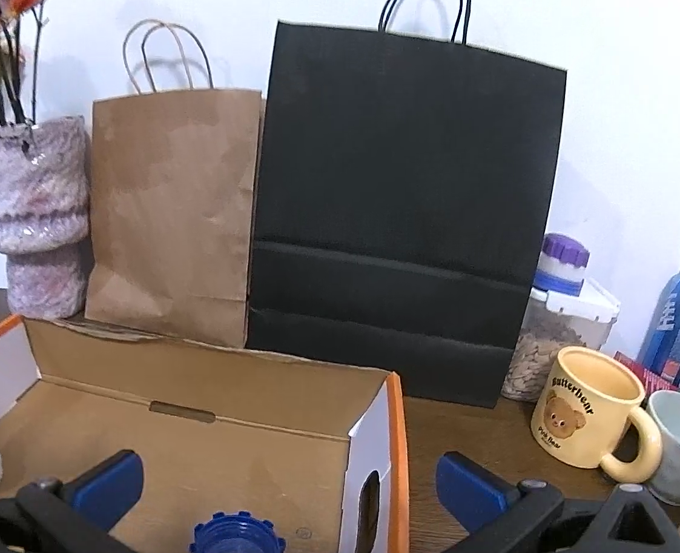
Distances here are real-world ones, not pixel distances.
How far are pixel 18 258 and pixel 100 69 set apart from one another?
24.9cm

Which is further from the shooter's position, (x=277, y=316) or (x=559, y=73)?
(x=277, y=316)

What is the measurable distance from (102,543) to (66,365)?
0.351 m

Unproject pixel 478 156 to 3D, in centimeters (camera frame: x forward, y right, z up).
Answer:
(35.4, 11.5, 10.1)

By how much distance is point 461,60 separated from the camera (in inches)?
13.21

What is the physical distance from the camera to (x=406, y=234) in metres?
0.381

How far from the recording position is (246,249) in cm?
44.3

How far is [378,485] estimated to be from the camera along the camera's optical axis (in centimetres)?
23.7

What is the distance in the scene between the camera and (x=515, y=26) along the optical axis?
41.0 cm

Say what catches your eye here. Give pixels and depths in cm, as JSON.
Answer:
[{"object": "yellow bear mug", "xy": [587, 408], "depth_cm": 32.5}, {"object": "open cardboard box", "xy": [194, 444], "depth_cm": 31.1}, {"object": "blue bottle cap", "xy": [236, 547], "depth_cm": 21.3}, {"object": "brown paper bag", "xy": [169, 214], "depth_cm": 43.6}, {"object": "black paper bag", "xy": [406, 202], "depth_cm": 37.3}]

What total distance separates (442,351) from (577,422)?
0.141 meters

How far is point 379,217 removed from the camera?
38.0cm

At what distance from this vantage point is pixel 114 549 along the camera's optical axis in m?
0.054

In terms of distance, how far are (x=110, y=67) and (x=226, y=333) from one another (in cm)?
35.6

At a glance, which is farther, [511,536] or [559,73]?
[559,73]

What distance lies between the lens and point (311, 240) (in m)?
0.390

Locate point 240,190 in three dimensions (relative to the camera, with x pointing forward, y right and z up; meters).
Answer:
(0.434, -0.096, 0.086)

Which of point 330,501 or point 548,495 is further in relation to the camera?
point 330,501
